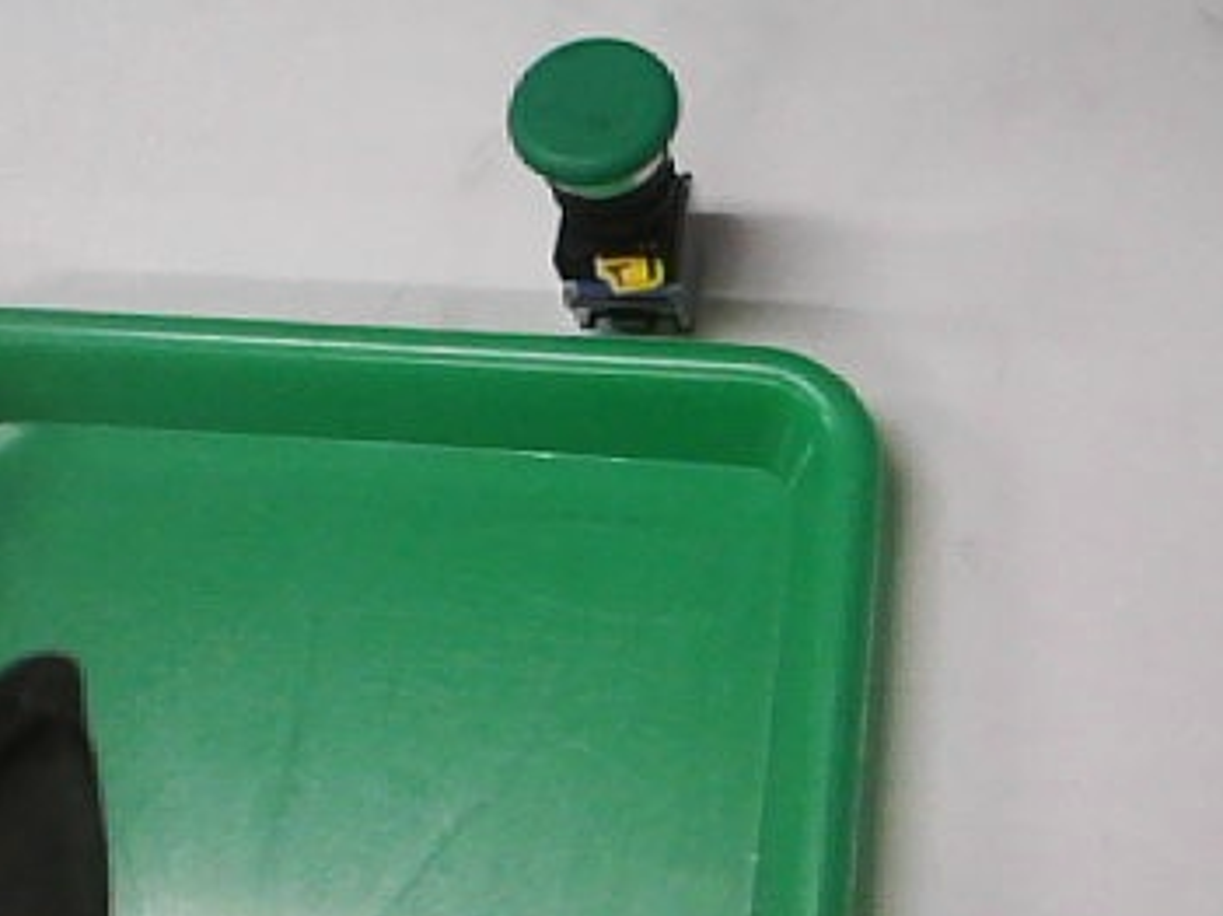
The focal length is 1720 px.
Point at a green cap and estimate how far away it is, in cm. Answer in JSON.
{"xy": [592, 103], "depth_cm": 37.3}
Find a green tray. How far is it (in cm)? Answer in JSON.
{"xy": [469, 638], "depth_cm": 39.5}
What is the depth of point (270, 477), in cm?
42.2
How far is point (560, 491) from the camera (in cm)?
41.0
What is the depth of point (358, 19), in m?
0.497
